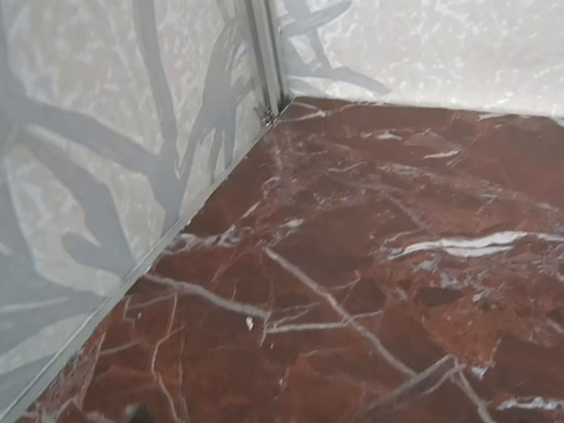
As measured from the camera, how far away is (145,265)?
0.34 m

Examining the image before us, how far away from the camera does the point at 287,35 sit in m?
0.51

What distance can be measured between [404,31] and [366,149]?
5.70 inches

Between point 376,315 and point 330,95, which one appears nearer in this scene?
point 376,315

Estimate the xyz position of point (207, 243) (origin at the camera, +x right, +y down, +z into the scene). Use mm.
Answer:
(-55, 23, 340)

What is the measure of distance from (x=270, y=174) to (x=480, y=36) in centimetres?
25.4

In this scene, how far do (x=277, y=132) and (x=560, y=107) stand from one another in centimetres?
29.7

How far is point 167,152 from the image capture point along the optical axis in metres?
0.42

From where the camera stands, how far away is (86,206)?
1.161ft

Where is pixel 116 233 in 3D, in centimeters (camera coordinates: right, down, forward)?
(-13.8, 1.8, 38.3)

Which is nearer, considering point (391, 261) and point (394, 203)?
point (391, 261)

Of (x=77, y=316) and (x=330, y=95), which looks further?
(x=330, y=95)

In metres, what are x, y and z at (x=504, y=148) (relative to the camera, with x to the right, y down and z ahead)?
(0.202, -0.054, 0.363)

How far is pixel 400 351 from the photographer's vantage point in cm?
24.0

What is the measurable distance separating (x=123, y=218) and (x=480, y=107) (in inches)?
14.84

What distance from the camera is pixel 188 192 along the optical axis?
45.5cm

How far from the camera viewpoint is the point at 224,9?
0.46 metres

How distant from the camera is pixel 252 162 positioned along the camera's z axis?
417 mm

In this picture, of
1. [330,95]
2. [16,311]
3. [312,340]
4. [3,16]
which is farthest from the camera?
[330,95]

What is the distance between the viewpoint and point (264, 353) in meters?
0.26

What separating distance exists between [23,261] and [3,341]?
5.1cm

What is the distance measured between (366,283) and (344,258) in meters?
0.03

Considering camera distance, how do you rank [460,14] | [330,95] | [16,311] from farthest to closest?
1. [330,95]
2. [460,14]
3. [16,311]
